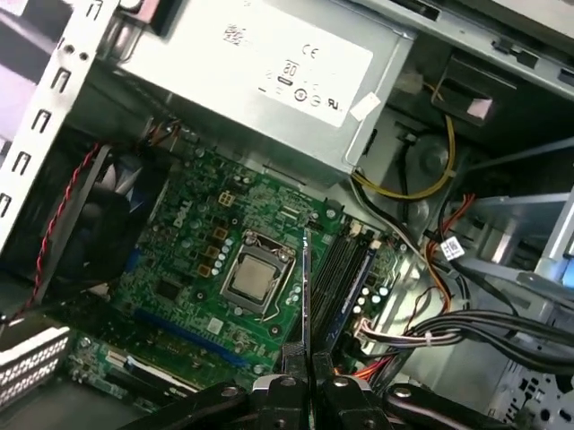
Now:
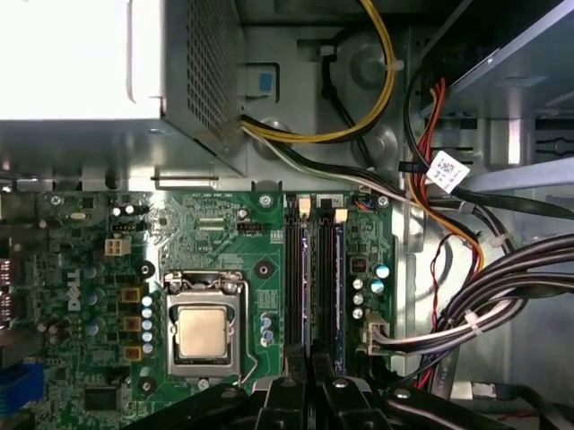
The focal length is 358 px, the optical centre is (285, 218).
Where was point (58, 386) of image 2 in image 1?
[143, 270]
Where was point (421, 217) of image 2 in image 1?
[421, 268]
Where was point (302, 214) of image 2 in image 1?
[352, 233]
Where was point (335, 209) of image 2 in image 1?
[374, 239]
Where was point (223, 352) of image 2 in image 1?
[261, 296]
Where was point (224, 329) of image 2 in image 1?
[268, 281]
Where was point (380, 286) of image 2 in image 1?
[378, 299]
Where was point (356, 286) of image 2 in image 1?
[364, 292]
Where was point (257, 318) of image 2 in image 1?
[291, 285]
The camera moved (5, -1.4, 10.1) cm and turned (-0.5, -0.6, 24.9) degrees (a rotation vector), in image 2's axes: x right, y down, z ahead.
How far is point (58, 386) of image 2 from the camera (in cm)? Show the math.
In image 1: (143, 270)
Lens distortion: small
Corrected for the turn = (143, 270) rotated by (0.5, 0.6, -24.9) degrees = (182, 321)
Shift in x = 182 − 58 = 124 px
Pixels from centre = 182 − 285 = -103 px
Depth = (focal length × move right − pixels from centre × move ahead) ÷ shift = (358 × 5 − (-103) × 10.1) ÷ 124 = (1790 − (-1040.3)) ÷ 124 = 2830.3 ÷ 124 = 22.8 cm
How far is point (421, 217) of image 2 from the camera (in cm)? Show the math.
In image 1: (421, 268)
Lens distortion: small
Corrected for the turn = (421, 268) rotated by (0.5, 0.6, -24.9) degrees = (433, 202)
Shift in y = 202 − 217 = -15 px
Pixels from centre = 202 − 218 = -16 px
Depth = (focal length × move down − pixels from centre × move ahead) ÷ shift = (358 × (-1.4) − (-16) × 10.1) ÷ (-15) = (-501.2 − (-161.6)) ÷ (-15) = -339.6 ÷ (-15) = 22.6 cm
